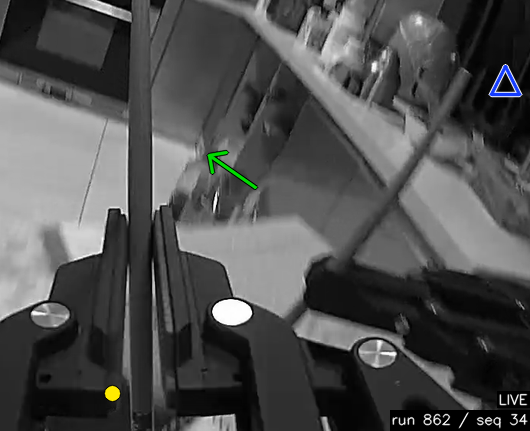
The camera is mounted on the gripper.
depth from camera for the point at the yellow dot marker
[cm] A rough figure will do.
7 cm

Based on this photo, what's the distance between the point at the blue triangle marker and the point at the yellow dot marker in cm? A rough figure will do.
392 cm

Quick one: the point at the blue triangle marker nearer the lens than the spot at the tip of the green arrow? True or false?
false

